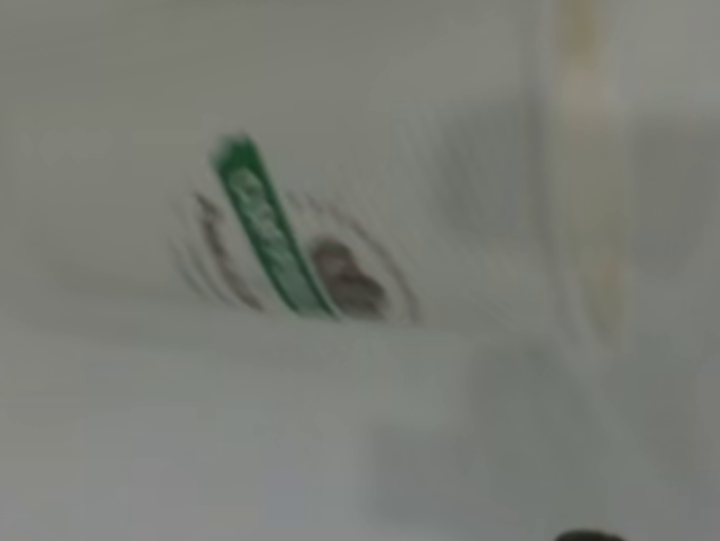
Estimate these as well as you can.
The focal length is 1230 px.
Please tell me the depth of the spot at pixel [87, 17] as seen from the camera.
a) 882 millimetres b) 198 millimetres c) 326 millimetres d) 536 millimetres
c

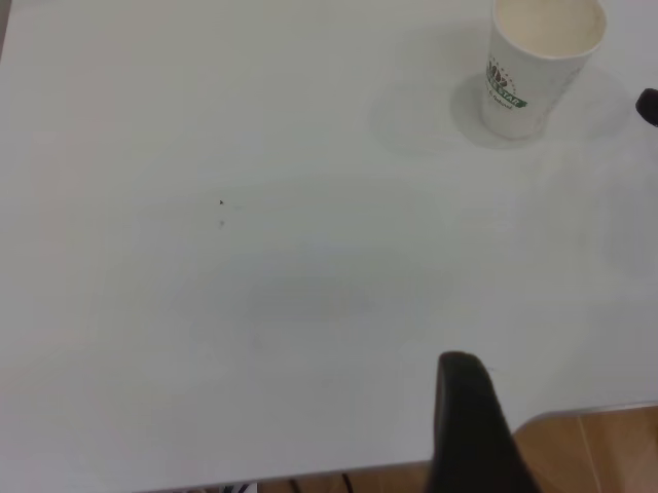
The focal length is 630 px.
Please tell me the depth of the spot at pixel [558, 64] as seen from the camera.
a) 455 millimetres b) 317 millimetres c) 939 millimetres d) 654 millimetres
a

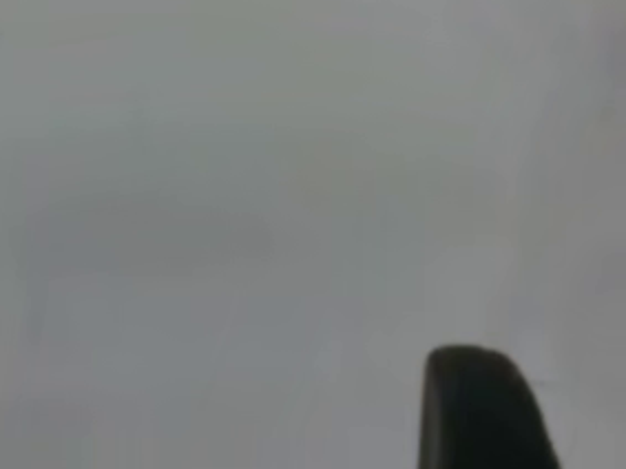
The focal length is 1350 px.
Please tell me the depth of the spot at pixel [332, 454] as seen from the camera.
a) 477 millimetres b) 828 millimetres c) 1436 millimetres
a

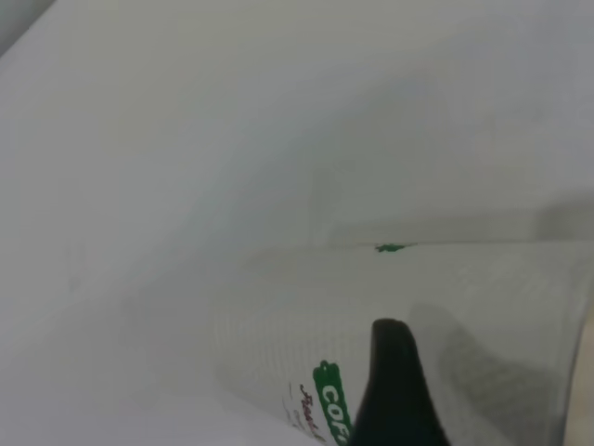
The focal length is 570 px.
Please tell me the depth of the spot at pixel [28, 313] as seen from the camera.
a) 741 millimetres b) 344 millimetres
b

